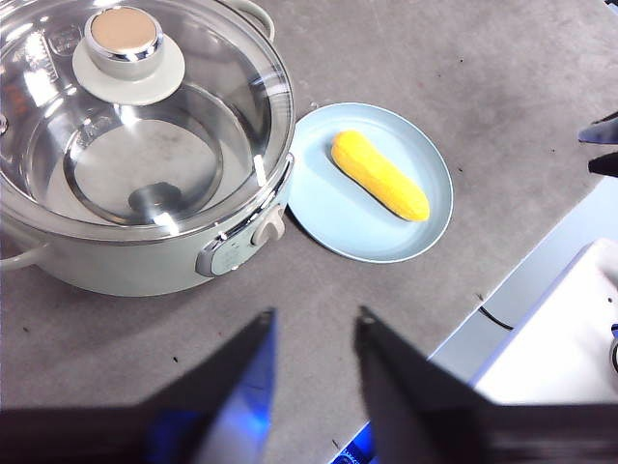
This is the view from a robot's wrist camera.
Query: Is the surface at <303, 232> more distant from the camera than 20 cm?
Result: yes
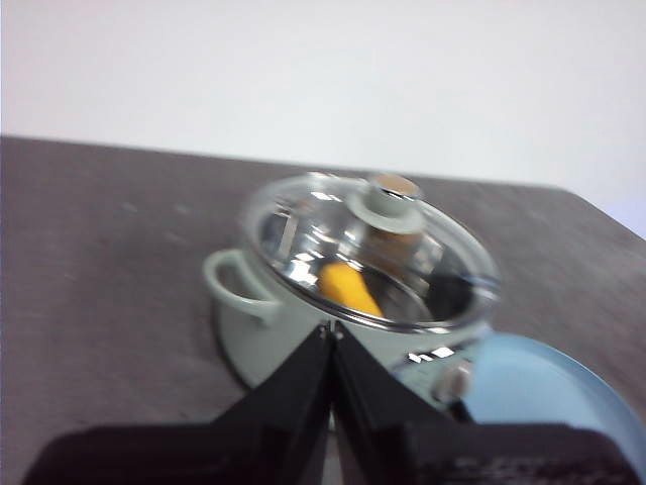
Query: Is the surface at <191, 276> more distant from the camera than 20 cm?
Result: yes
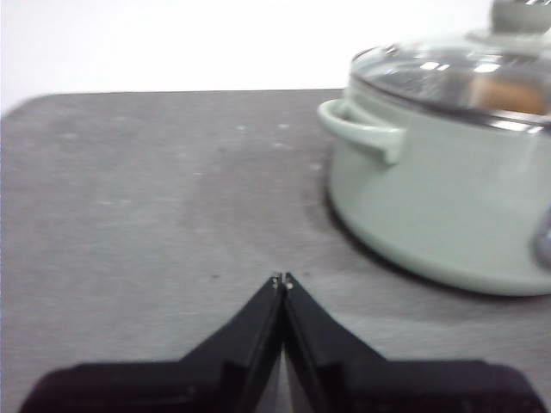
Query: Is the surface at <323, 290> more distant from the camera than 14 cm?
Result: yes
